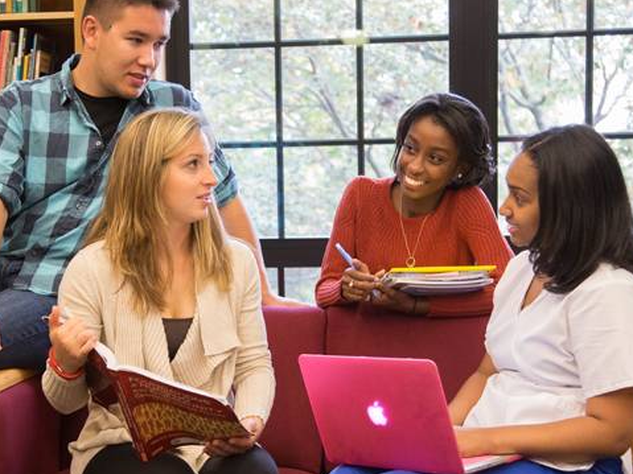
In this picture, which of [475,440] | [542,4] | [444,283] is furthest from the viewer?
[542,4]

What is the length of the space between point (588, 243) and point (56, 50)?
2.01 metres

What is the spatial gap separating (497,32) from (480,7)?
10 centimetres

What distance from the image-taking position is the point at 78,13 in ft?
10.6

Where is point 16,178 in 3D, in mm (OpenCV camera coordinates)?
(-679, -132, 2523)

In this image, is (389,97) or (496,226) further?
(389,97)

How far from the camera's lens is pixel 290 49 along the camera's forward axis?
383 centimetres

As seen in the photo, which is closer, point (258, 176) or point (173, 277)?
point (173, 277)

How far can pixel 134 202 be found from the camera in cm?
226

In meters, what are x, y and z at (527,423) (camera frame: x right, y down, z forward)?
(0.37, 0.33, 2.02)

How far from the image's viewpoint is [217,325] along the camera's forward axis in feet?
7.33

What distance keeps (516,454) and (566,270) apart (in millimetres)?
335

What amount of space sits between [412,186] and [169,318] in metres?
0.70

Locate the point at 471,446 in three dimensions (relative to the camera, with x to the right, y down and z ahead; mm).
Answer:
(267, 363, 1961)

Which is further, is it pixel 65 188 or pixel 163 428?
pixel 65 188

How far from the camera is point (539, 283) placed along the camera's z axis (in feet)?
7.03

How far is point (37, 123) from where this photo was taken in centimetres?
259

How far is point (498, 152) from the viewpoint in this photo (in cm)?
383

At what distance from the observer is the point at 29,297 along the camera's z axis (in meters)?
2.42

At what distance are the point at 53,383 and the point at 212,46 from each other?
193 cm

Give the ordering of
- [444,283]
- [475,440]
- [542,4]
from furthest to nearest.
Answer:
[542,4], [444,283], [475,440]

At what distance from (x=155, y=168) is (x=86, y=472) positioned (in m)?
0.61

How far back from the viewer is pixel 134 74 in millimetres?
2605
